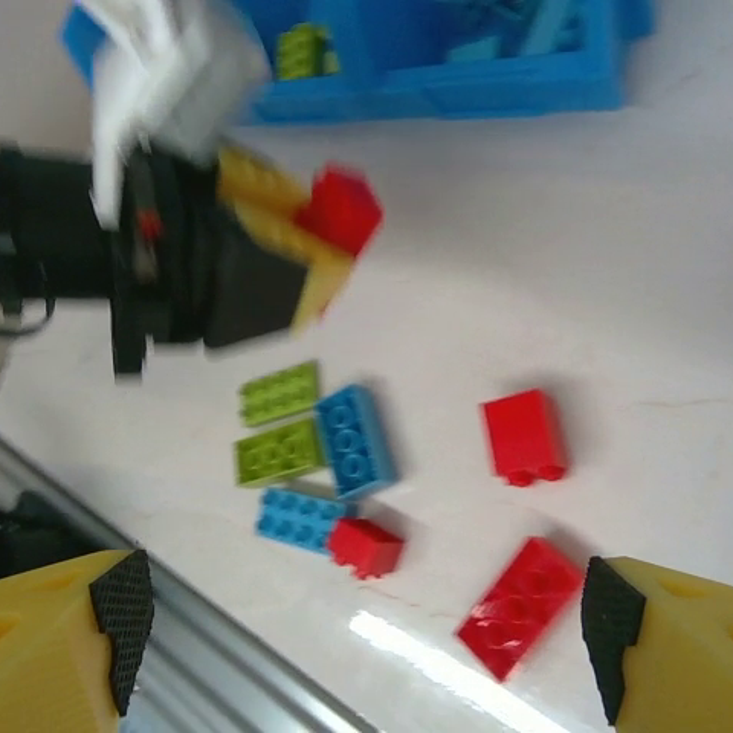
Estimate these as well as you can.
- Is the blue brick at [353, 435] under 2.2in wide?
Options: Yes | No
- Yes
- How must the green brick at [281, 454] translate in the camera frame (left/right, up/down, forward/back) to arrive where the blue brick at [353, 435] is?
Options: right 2in; up 1in; back 1in | left 2in; up 1in; back 1in
- right 2in; up 1in; back 1in
- What should the robot do to move the blue brick at [353, 435] to where the light blue lego at [298, 519] is? Give the distances along the camera's left/right, up/down and forward/back.
Options: left 1in; up 2in; forward 0in | right 1in; down 2in; forward 0in | left 1in; down 2in; forward 0in | right 1in; up 2in; forward 0in
- left 1in; down 2in; forward 0in
